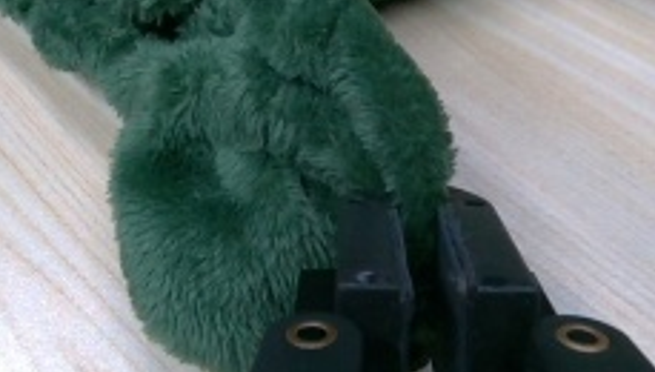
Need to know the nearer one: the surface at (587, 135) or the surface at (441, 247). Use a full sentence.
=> Comparing how far the surface at (587, 135) and the surface at (441, 247) are from the camera, the nearer is the surface at (441, 247).
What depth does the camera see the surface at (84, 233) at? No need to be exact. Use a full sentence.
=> Measured from the camera, the surface at (84, 233) is 14 cm away.
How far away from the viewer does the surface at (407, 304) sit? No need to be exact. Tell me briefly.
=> The depth of the surface at (407, 304) is 7 cm.
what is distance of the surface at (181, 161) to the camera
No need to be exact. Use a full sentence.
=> The surface at (181, 161) lies at roughly 10 cm from the camera.
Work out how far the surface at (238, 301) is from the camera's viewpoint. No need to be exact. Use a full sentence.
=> Along the camera's viewing axis, the surface at (238, 301) is 9 cm out.
